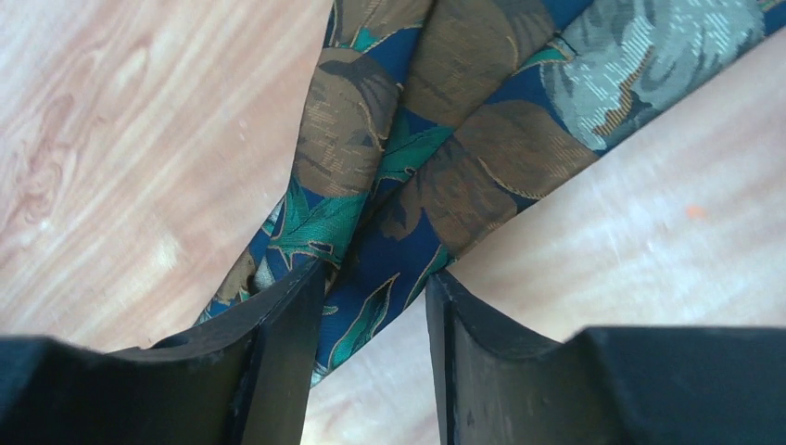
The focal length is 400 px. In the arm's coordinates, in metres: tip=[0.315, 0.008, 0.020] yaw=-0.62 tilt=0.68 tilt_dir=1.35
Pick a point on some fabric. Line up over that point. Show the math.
Fabric: pixel (475, 95)
Spot straight below the gripper: (373, 268)
Gap right in the picture ≈ 0.035 m
Gap up in the picture ≈ 0.062 m
Picture right, in the arm's axes = (cos(yaw), sin(yaw)) = (cos(-0.62), sin(-0.62)) = (0.814, -0.581)
Picture up, in the arm's axes = (-sin(yaw), cos(yaw)) = (0.581, 0.814)
Move = gap right * picture right + gap up * picture up = 0.035 * (0.814, -0.581) + 0.062 * (0.581, 0.814) = (0.065, 0.030) m
Goal = tip + move = (0.315, 0.008) + (0.065, 0.030) = (0.380, 0.038) m
Length of the move = sqrt(0.065^2 + 0.030^2) = 0.072 m
Lined up before moving (within 0.02 m)? 0.072 >= 0.02, so no
